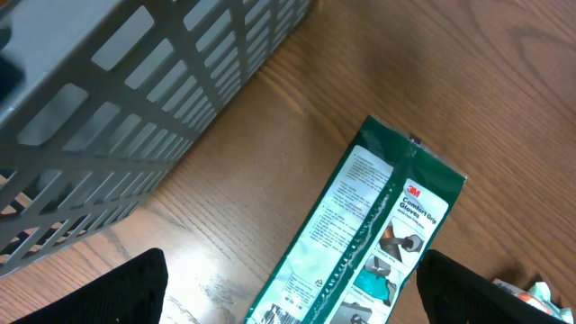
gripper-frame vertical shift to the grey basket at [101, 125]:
up by 31 millimeters
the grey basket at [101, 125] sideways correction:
left by 82 millimeters
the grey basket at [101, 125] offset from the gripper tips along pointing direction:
50 millimeters
